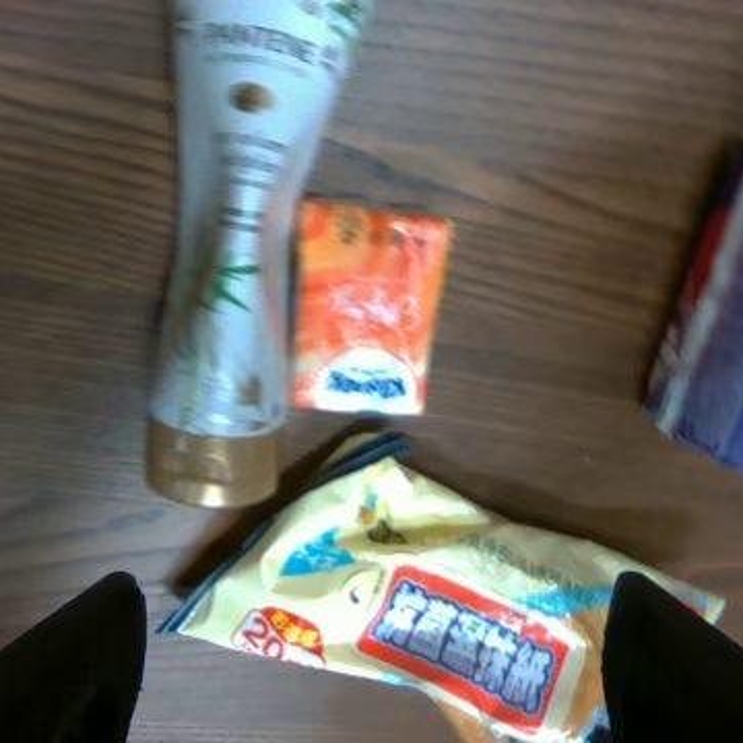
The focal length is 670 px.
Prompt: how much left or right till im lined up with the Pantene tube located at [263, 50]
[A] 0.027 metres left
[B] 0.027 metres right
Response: [A] 0.027 metres left

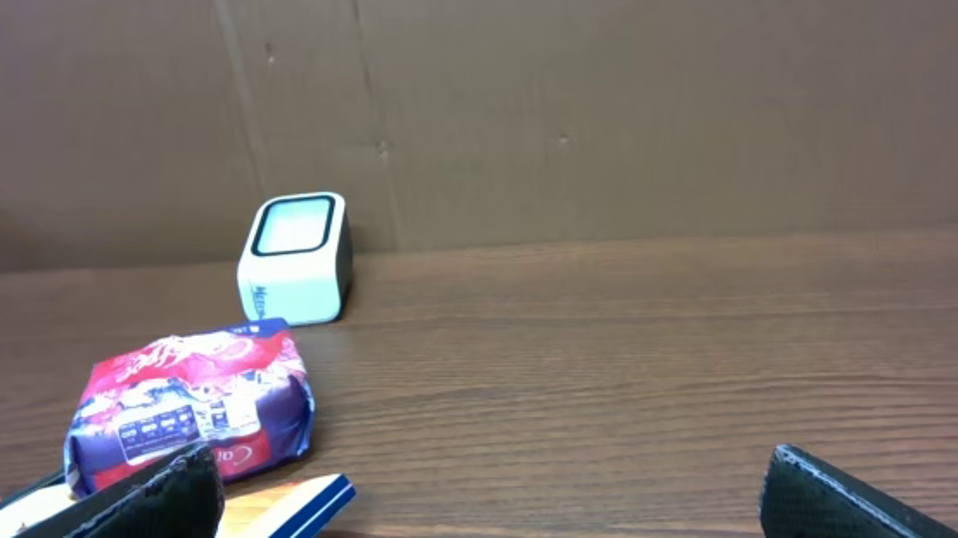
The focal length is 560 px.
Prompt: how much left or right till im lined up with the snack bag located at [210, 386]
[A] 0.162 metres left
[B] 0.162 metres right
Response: [A] 0.162 metres left

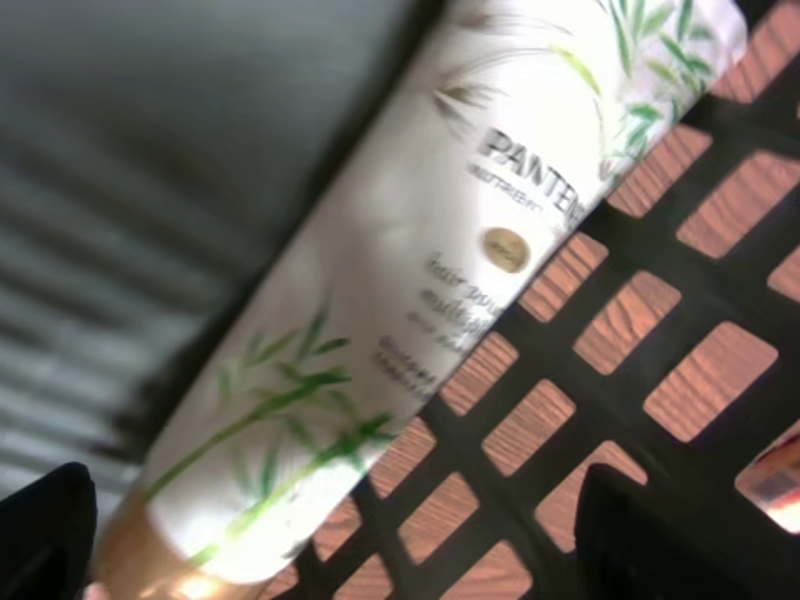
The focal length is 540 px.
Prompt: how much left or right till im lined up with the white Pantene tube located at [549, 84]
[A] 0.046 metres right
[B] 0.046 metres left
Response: [A] 0.046 metres right

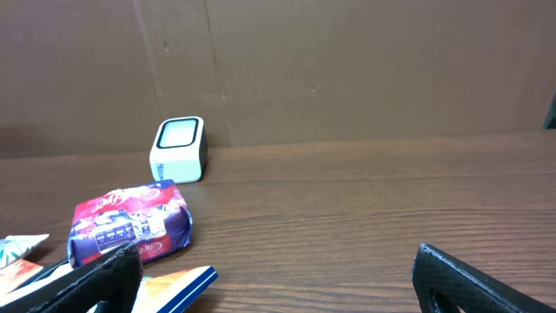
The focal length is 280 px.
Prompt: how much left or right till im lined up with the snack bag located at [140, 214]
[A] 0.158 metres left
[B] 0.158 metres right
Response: [A] 0.158 metres left

